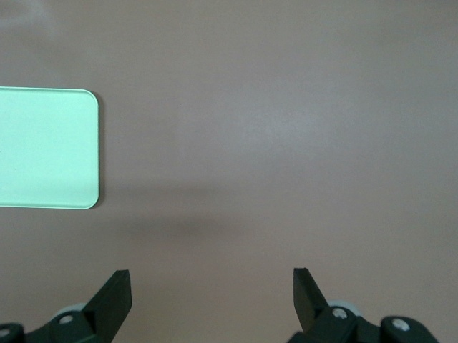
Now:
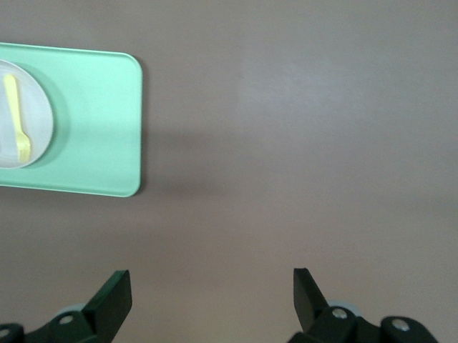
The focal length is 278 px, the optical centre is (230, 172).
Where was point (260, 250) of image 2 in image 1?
[206, 251]
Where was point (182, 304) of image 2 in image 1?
[140, 309]
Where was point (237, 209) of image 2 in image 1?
[184, 214]
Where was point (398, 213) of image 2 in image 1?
[321, 209]
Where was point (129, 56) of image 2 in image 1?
[87, 91]
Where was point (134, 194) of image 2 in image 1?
[94, 207]
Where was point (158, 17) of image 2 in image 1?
[111, 61]
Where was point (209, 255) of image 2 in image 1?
[162, 259]
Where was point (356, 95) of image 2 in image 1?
[272, 113]
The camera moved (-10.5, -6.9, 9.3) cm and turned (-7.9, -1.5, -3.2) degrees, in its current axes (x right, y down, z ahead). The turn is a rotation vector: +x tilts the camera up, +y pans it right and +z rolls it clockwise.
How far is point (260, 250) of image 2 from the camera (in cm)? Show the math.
Match in image 1: (206, 251)
Lens distortion: small
With the camera's turn undone = (206, 251) rotated by (7.9, 1.5, 3.2) degrees = (211, 210)
Disparity in x = 211 - 260 = -49 px
Pixels from centre = 211 - 230 = -19 px
Depth = (focal length * move right - pixels from centre * move ahead) / disparity = (278 * (-10.5) - (-19) * 9.3) / (-49) = (-2919 - (-176.7)) / (-49) = -2742.3 / (-49) = 56.0 cm
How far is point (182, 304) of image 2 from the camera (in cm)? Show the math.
Match in image 1: (140, 309)
Lens distortion: small
With the camera's turn undone = (140, 309) rotated by (7.9, 1.5, 3.2) degrees = (147, 259)
Disparity in y = 259 - 304 = -45 px
Pixels from centre = 259 - 172 = 87 px
Depth = (focal length * move down - pixels from centre * move ahead) / disparity = (278 * (-6.9) - 87 * 9.3) / (-45) = (-1918.2 - 809.1) / (-45) = -2727.3 / (-45) = 60.6 cm
